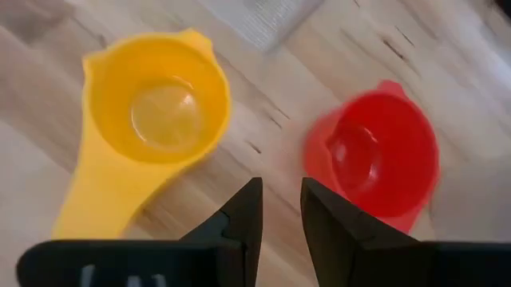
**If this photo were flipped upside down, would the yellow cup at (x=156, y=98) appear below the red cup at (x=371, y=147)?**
Yes

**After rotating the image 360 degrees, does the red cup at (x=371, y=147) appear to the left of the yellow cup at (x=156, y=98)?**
No

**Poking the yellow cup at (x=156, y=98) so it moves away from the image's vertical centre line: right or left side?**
Right

